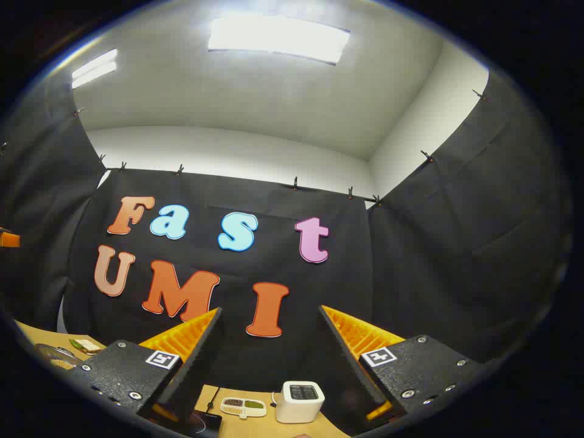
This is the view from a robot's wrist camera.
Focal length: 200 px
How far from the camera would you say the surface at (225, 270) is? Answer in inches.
Measured from the camera, the surface at (225, 270) is 30.3 inches away.

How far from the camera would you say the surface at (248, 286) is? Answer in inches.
The distance from the camera to the surface at (248, 286) is 29.8 inches.

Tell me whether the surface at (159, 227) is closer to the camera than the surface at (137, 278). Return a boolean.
False

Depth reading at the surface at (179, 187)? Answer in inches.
In camera coordinates, the surface at (179, 187) has a depth of 37.2 inches.

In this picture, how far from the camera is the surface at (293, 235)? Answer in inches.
The surface at (293, 235) is at a depth of 36.2 inches.

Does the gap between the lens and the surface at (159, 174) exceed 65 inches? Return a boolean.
False

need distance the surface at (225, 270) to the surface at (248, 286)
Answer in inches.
Straight-line distance, the surface at (225, 270) to the surface at (248, 286): 4.7 inches.

